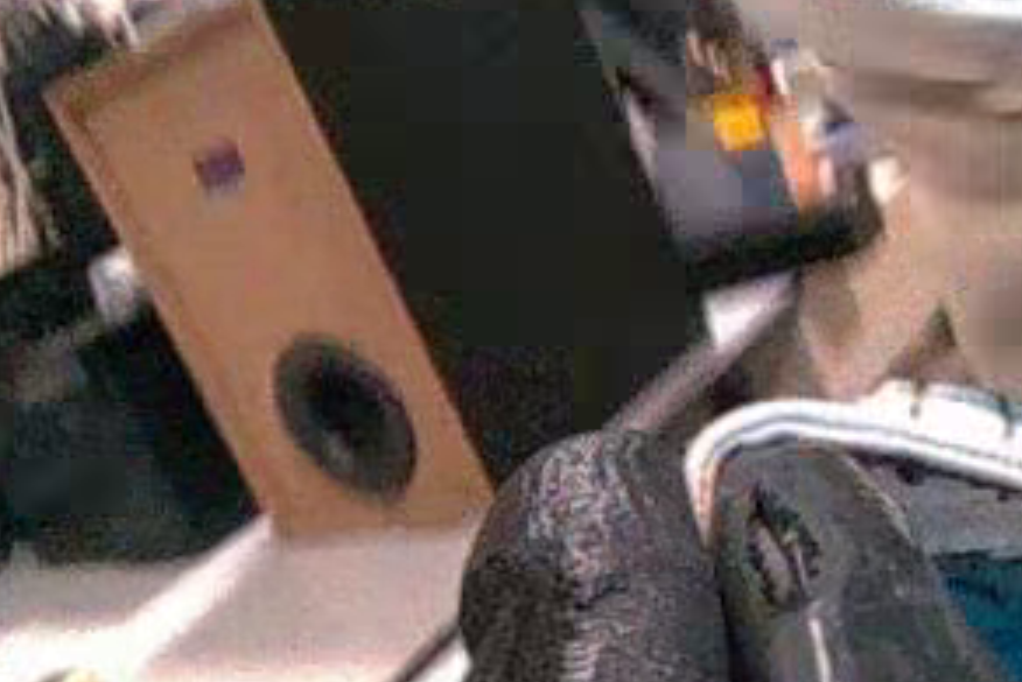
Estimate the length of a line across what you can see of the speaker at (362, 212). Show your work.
True size ≈ 33.3 cm
Edges: (153, 291), (621, 116)
Size in the image = sqrt((621 - 153)^2 + (291 - 116)^2) = 500 px
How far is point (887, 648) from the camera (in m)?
0.07
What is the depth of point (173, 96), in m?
0.85
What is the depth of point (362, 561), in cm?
89.4
